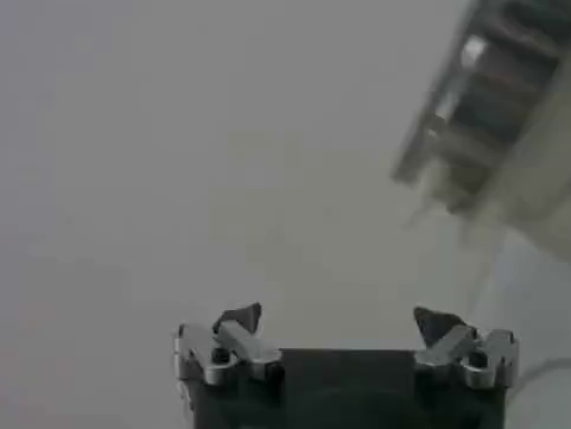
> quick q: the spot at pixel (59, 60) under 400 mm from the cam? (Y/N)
N
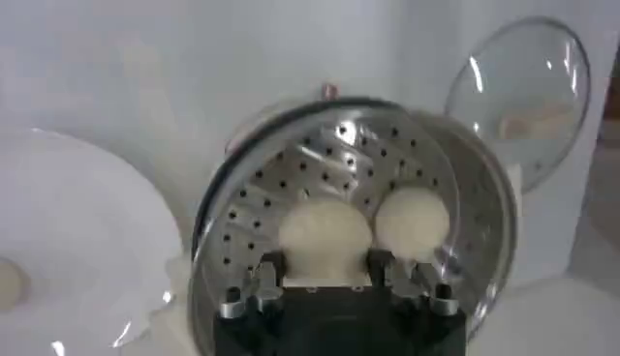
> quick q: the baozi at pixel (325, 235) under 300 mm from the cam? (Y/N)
Y
